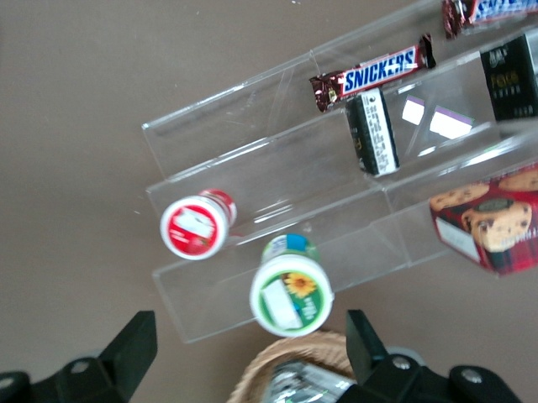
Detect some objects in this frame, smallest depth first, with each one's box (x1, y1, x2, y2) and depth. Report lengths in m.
- red cookie box: [430, 162, 538, 275], 0.206 m
- white sunflower lid container: [250, 234, 334, 337], 0.217 m
- white and red container: [160, 189, 237, 260], 0.277 m
- black box: [481, 29, 538, 121], 0.283 m
- Snickers bar: [345, 88, 399, 176], 0.285 m
- Snickers bar: [310, 35, 435, 112], 0.378 m
- silver foil packet: [262, 360, 355, 403], 0.393 m
- clear acrylic tiered shelf: [143, 0, 538, 342], 0.430 m
- wicker basket: [227, 332, 354, 403], 0.449 m

